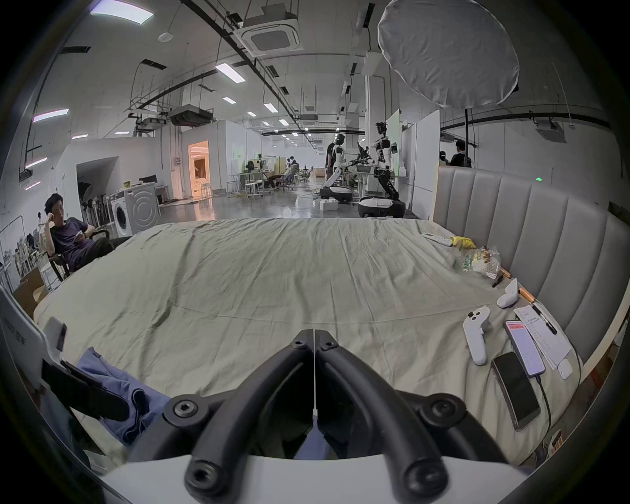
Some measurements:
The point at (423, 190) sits 2.623 m from the camera.
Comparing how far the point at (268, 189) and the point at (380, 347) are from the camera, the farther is the point at (268, 189).
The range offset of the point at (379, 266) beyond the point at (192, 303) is 0.169 m.
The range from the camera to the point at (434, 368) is 0.224 m.
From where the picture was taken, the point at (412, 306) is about 0.367 m away.
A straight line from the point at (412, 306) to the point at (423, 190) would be 2.970 m long.
